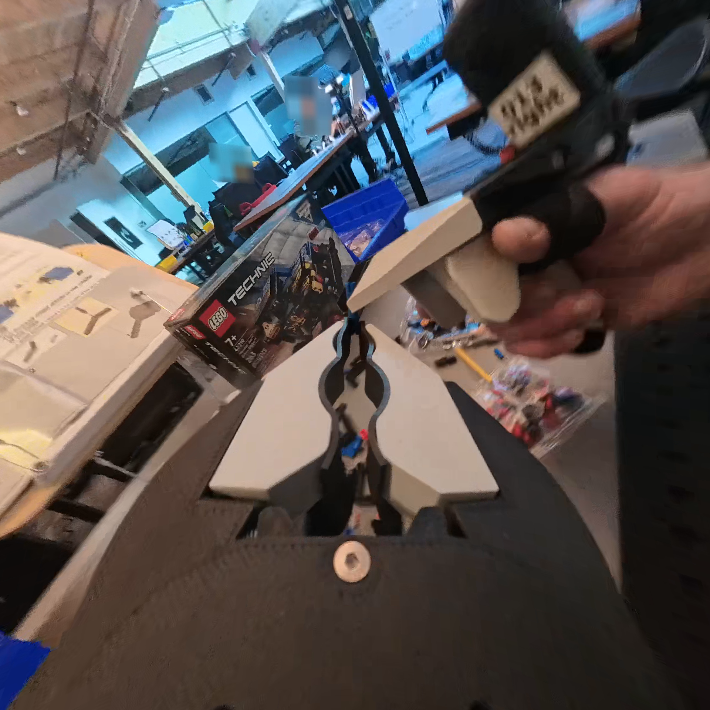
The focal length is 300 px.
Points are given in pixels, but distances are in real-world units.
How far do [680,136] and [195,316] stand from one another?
0.625 m

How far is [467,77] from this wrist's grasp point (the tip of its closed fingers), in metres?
0.156

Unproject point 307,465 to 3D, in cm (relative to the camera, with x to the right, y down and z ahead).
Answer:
(-1.1, 2.5, 6.9)

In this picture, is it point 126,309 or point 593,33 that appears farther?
point 593,33

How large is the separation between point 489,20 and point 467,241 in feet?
0.381

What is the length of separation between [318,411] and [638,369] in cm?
24.9

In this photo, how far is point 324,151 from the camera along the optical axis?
2771 millimetres

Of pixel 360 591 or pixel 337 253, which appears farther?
pixel 337 253

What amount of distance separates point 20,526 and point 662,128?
0.870 meters

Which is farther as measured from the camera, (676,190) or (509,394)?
(509,394)

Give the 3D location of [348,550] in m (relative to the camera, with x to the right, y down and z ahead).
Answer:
(-0.001, 0.034, 0.051)

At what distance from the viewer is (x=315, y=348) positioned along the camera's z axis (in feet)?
0.365

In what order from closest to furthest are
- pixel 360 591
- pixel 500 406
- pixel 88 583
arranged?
pixel 360 591 < pixel 500 406 < pixel 88 583

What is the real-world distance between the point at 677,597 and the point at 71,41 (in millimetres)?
6812

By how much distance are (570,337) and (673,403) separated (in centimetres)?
9.6

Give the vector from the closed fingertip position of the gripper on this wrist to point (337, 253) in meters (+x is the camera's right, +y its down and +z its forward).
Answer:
(-0.027, -0.143, 0.315)

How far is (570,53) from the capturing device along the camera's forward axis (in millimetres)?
143

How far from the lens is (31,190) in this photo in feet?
16.304

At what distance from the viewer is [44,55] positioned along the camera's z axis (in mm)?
3810

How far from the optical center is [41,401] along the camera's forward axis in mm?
311

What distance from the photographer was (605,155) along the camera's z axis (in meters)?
0.138

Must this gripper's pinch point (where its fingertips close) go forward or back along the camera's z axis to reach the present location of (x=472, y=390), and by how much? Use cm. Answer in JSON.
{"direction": "forward", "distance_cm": 14.1}

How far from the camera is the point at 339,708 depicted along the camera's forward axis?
0.036 m

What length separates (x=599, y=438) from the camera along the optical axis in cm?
21.3

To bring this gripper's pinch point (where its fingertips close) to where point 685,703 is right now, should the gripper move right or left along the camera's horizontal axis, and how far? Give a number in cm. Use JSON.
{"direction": "right", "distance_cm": 13.6}

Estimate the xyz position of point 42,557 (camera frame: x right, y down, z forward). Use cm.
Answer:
(-152.5, 99.1, 145.5)

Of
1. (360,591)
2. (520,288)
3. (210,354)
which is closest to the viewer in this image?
(360,591)
